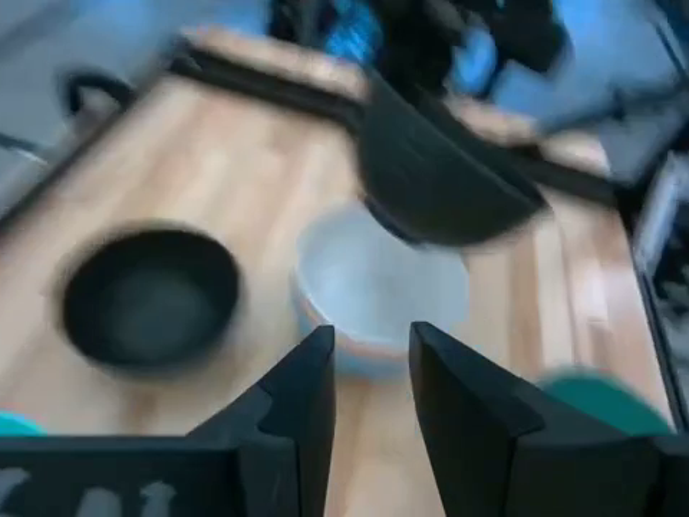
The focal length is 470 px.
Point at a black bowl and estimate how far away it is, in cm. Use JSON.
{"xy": [152, 289], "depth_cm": 44.3}
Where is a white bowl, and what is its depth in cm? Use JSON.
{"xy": [375, 285], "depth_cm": 43.9}
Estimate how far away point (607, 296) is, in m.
0.586
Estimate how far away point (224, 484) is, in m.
0.036
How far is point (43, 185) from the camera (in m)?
0.522
